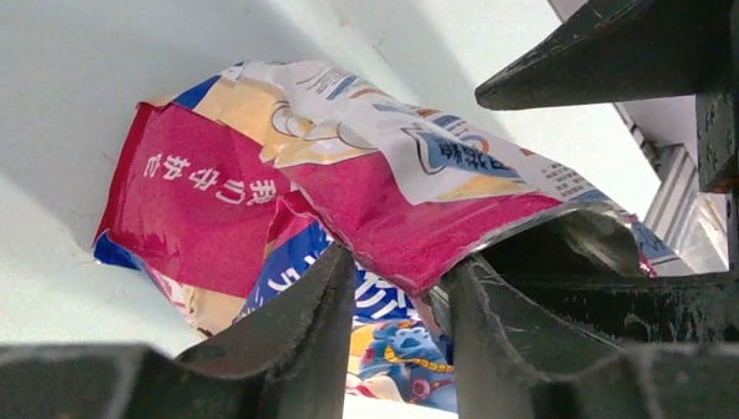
- Camera distance of the spot at pixel [355, 241] (metres)?
- ~0.139 metres.
- how far is the spot at pixel [616, 112] from the spot at pixel [136, 418] in real life
I need it in metres.
- ~0.723 metres.
- depth of the spot at pixel [136, 418]
I need it in metres.
- ~0.037 metres.
- Which one is farther, camera-wise: the spot at pixel [616, 112] or the spot at pixel [4, 210]?
- The spot at pixel [616, 112].
- quick check: the spot at pixel [677, 146] or the spot at pixel [274, 94] closer to cam?
- The spot at pixel [274, 94].
- Check: the spot at pixel [734, 166] nearer than 0.1 metres to camera? Write 1 for yes and 0 for no.
- 0
- What's the straight distance from the spot at pixel [355, 241] over to the spot at pixel [274, 94] (metres)?
- ~0.164 metres.
